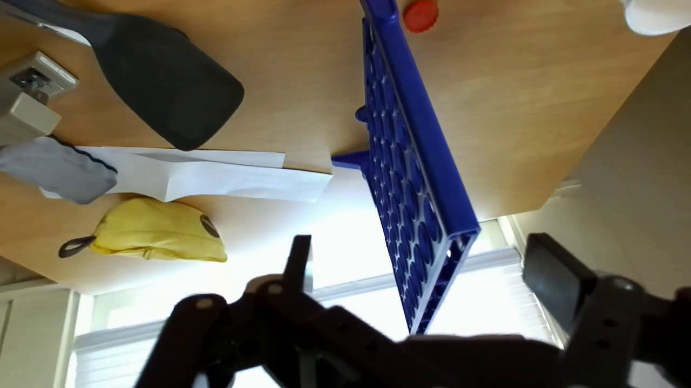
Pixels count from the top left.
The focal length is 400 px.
How far is the spot at pixel column 456, row 355 from where the picture was taken? In inches, please.
=> Approximately 3.5 inches.
Out of the spot at pixel column 272, row 102 and the spot at pixel column 34, row 245, which one is the farther away?
=> The spot at pixel column 34, row 245.
depth from camera for the spot at pixel column 339, row 185
In inches, please.
=> Approximately 22.4 inches.
Check whether the distance from the camera to the spot at pixel column 263, row 89 exceeds 30 inches. Answer yes or no.
=> No.
